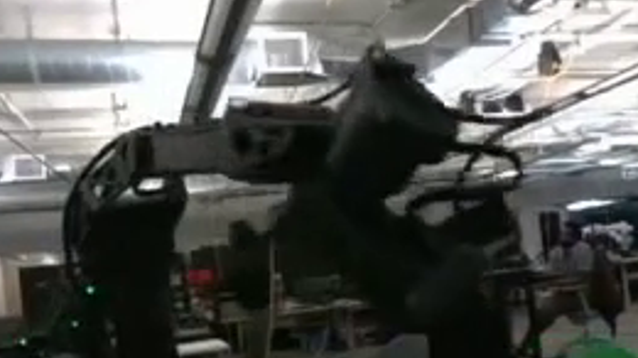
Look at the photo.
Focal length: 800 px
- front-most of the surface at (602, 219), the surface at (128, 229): surface at (128, 229)
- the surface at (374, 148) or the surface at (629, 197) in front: surface at (374, 148)
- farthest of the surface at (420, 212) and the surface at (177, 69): surface at (177, 69)
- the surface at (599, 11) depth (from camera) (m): 5.20
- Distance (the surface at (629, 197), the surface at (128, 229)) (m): 4.87
